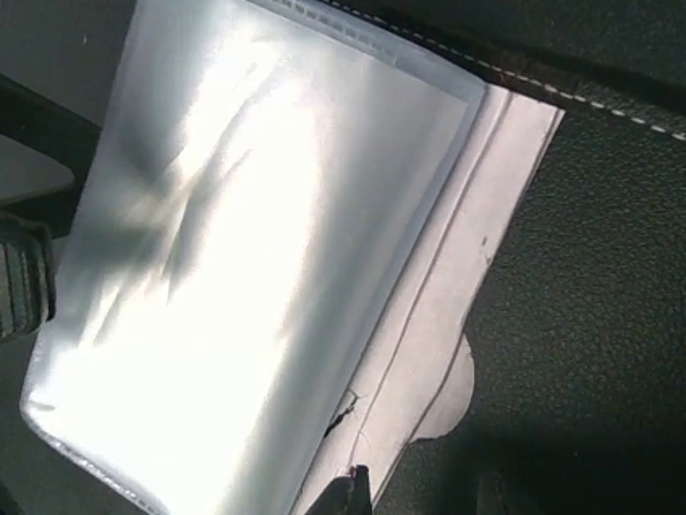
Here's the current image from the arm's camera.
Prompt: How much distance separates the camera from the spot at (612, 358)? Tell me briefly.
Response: 8.9 centimetres from the camera.

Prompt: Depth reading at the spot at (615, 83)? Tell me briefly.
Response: 9.2 centimetres from the camera.

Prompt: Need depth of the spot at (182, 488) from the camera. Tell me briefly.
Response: 11.8 centimetres, roughly.

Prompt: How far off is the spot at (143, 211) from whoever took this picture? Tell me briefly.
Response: About 12.3 centimetres from the camera.

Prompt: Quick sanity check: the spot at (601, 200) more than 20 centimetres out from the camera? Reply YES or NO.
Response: NO.

